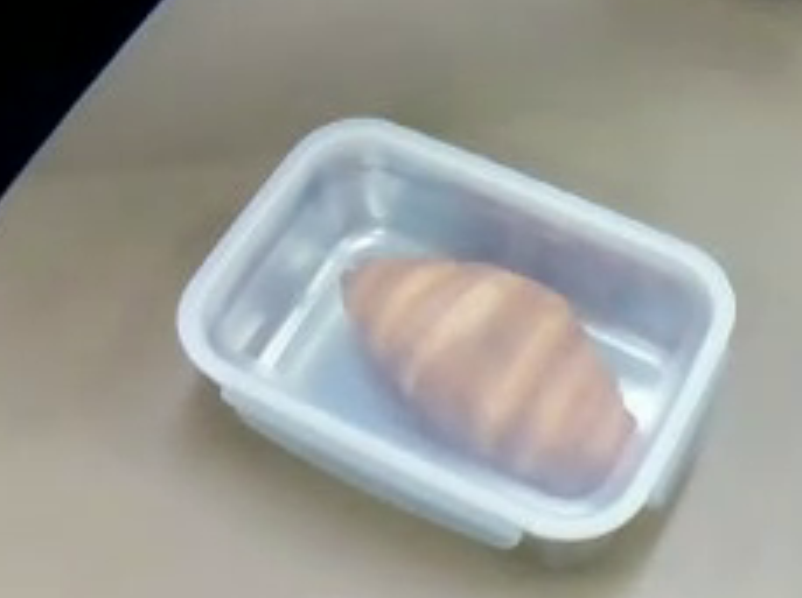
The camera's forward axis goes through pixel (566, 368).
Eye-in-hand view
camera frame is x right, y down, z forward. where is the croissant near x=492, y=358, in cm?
(-2.8, -0.4, 47.1)
